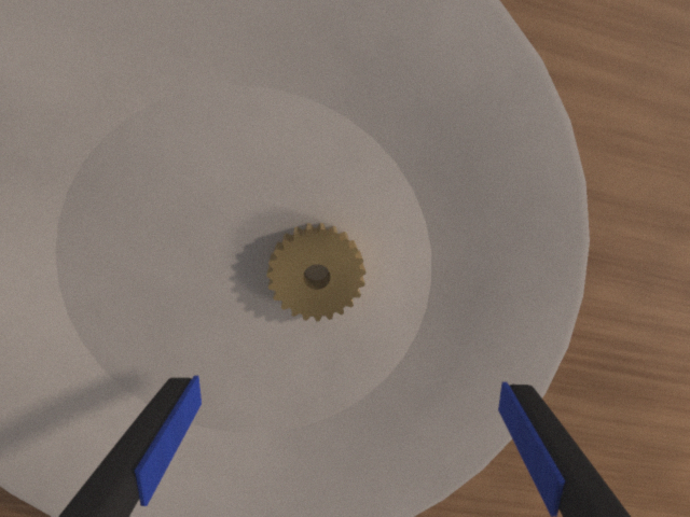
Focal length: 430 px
Input: Relative to the TCP, is the plate at (197,206) off to the right? Format: JSON
Output: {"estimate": false}
Input: To center the gripper on the gear at (311,290), go left or right? Format: JSON
Output: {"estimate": "left"}
Input: Along the gripper's axis, how far is the gear at (311,290) ahead of the jaws (cm)? Format: JSON
Output: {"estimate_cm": 6.4}
Input: left or right of the gripper, the spot at (518,179)? Format: JSON
Output: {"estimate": "right"}
